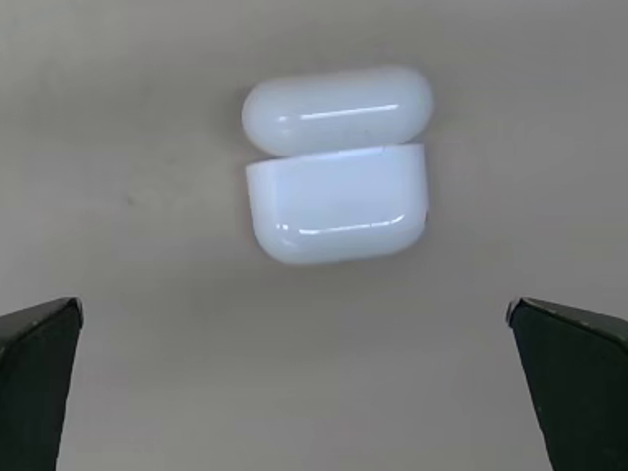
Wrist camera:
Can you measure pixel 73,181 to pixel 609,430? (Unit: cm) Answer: ~14.4 cm
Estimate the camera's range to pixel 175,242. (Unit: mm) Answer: ~179 mm
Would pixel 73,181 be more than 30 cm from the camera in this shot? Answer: no
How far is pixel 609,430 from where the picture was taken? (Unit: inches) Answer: ~3.2 in
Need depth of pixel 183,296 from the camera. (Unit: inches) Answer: ~7.0 in
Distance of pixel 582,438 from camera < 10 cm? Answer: yes
